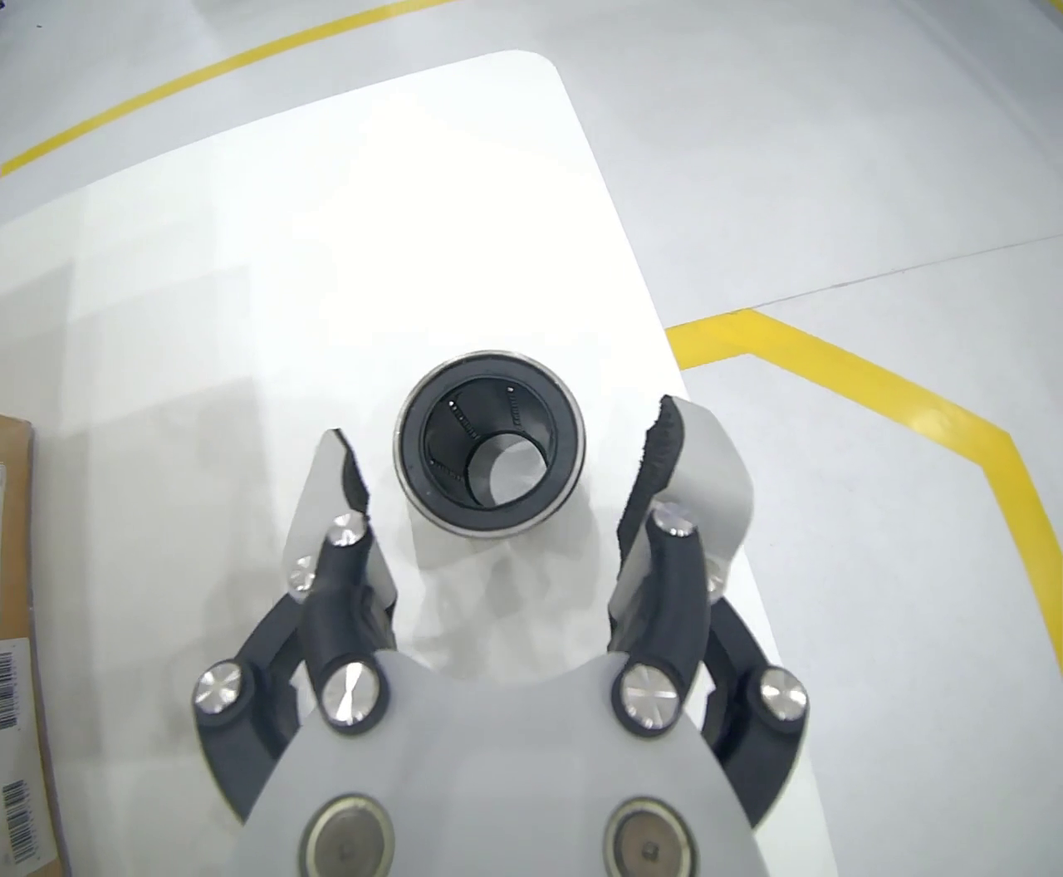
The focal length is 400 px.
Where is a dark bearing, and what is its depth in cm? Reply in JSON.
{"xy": [452, 433], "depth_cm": 13.1}
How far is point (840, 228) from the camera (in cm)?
85.5
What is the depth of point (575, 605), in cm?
15.6
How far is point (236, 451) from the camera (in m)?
0.184
